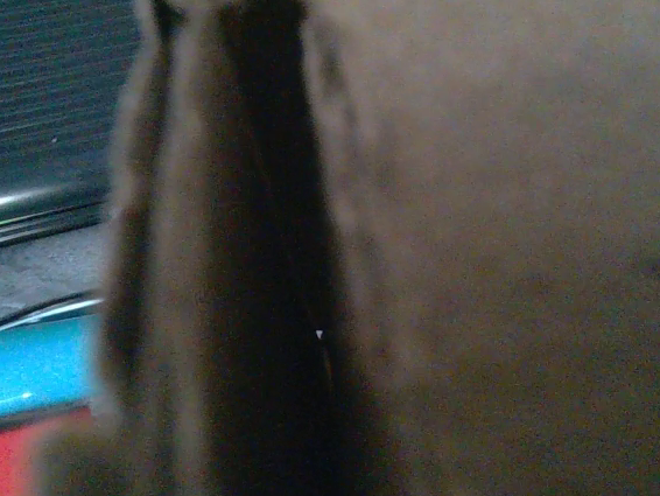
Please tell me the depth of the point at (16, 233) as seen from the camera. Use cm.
17.7
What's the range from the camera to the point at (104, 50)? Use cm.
15.6
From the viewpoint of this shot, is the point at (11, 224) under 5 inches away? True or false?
false
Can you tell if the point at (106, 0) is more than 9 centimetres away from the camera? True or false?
true
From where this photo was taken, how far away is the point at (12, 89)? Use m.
0.151
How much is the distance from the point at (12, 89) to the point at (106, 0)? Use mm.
44
